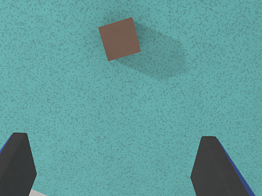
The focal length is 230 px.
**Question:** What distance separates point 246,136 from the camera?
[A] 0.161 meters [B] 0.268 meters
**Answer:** B

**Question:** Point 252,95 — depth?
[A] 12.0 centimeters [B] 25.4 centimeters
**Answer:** B

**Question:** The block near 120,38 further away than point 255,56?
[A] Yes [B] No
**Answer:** B

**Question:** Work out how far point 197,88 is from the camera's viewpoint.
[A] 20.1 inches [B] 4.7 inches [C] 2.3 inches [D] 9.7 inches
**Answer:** D

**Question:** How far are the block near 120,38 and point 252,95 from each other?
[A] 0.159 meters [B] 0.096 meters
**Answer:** A

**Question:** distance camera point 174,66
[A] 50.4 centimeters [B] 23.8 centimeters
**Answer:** B

